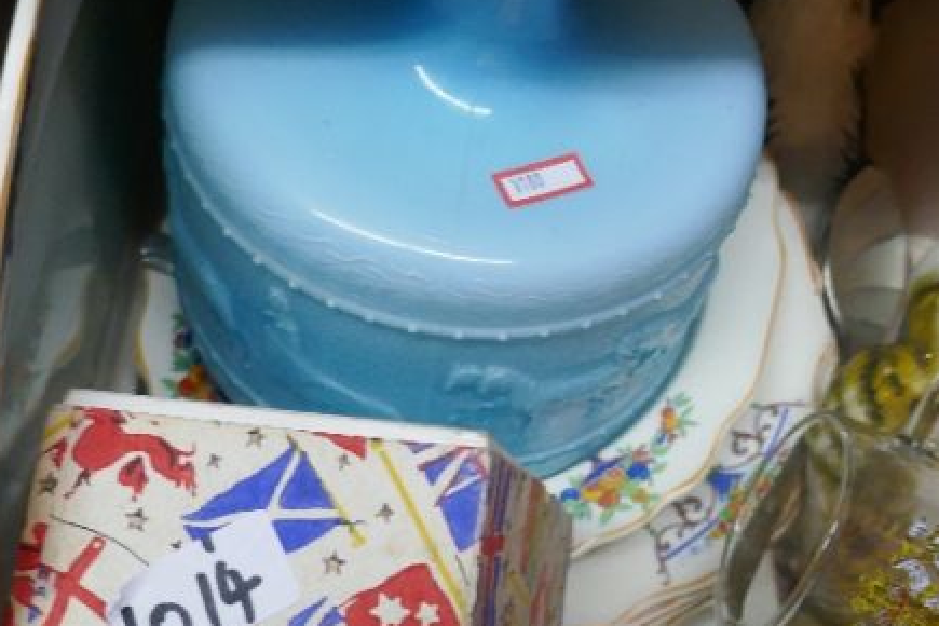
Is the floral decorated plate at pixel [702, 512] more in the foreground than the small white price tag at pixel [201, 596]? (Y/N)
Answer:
N
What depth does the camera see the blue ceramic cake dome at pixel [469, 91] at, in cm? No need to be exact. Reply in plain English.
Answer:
Measured from the camera, the blue ceramic cake dome at pixel [469, 91] is 57cm away.
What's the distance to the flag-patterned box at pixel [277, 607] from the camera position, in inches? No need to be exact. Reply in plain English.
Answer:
Looking through the camera, the flag-patterned box at pixel [277, 607] is about 19in away.
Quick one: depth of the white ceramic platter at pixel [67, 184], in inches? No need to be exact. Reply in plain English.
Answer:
In camera coordinates, the white ceramic platter at pixel [67, 184] has a depth of 23in.
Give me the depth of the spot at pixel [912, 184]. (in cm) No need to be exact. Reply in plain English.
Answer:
From the viewpoint of this photo, the spot at pixel [912, 184] is 73cm away.
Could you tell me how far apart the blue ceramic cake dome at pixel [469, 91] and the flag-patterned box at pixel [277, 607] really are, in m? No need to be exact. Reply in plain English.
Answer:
The straight-line distance between the blue ceramic cake dome at pixel [469, 91] and the flag-patterned box at pixel [277, 607] is 0.16m.
